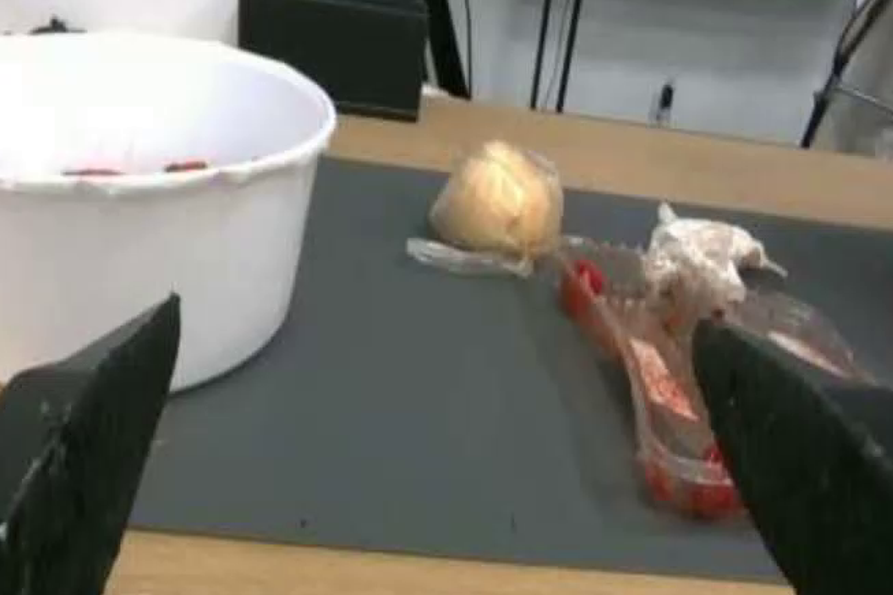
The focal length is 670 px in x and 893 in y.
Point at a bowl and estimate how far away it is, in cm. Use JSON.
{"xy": [25, 149], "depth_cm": 40.9}
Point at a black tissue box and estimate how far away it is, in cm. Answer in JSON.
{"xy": [357, 44], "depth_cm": 69.8}
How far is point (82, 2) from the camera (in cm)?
79.0
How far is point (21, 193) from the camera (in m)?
0.258
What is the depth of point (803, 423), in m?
0.100
